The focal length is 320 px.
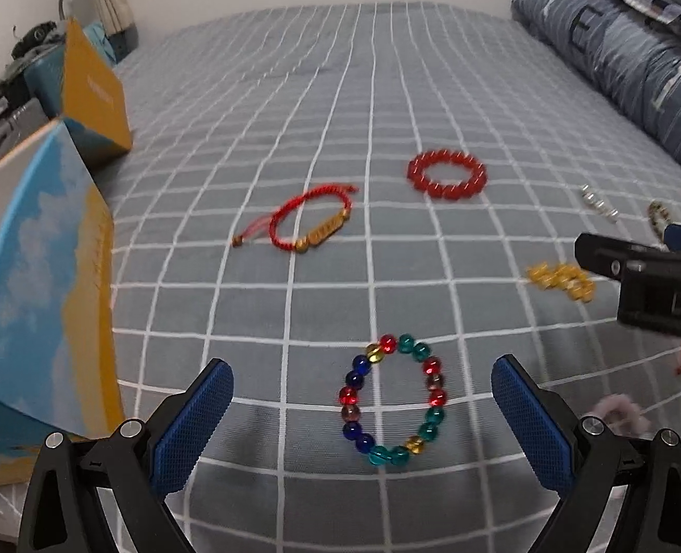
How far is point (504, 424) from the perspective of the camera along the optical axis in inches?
5.51

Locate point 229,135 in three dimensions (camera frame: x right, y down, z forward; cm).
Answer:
(-13.7, -17.0, 34.5)

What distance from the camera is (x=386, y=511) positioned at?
0.119m

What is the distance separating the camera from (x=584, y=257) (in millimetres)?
124

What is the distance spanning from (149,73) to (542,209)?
990 millimetres

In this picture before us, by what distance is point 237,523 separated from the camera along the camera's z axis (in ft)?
0.384

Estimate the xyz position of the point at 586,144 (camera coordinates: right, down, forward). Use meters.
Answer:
(0.340, -0.187, 0.320)

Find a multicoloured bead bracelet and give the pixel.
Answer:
[392, 399]

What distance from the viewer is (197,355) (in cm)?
17.6

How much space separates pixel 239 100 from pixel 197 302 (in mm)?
379

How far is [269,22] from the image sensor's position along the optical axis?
2.415 ft

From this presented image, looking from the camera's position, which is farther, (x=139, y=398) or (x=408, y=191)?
(x=408, y=191)

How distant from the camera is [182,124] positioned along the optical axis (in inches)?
15.39

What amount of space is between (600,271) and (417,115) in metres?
0.316

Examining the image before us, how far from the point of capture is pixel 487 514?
11.1 centimetres

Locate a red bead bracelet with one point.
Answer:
(446, 175)

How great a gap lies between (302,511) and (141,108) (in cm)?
69.8

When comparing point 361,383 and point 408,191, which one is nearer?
point 361,383

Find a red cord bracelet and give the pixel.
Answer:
(307, 218)

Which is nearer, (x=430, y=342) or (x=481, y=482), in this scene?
(x=481, y=482)
